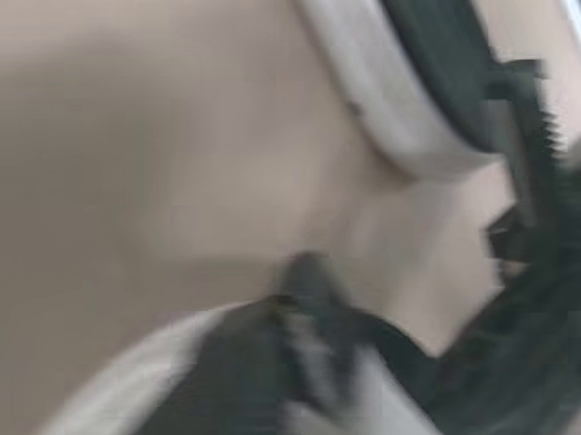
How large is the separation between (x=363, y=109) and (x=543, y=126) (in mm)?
74

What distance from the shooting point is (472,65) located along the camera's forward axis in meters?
0.23

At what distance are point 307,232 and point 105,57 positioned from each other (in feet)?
0.24

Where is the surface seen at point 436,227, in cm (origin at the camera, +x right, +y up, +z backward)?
(5.9, -0.4, -25.9)

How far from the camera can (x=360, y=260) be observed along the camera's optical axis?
21.6cm

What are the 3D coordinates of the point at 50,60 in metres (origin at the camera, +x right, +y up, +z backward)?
(-0.051, 0.034, -0.154)

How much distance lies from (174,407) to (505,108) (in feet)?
0.35

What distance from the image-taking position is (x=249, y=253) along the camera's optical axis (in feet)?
0.58

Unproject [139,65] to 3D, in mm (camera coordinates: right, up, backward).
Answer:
(-36, 37, -173)

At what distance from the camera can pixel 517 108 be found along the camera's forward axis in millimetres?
148

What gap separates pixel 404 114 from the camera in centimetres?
20.7

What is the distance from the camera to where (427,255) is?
247mm

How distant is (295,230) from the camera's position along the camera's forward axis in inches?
7.75

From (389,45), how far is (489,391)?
0.11m

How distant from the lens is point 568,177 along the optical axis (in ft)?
0.54

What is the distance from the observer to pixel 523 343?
0.14m

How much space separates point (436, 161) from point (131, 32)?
0.327ft

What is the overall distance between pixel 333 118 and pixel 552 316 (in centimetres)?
11.6

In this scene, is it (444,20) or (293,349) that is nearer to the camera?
(293,349)

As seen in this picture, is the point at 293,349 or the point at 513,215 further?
the point at 513,215
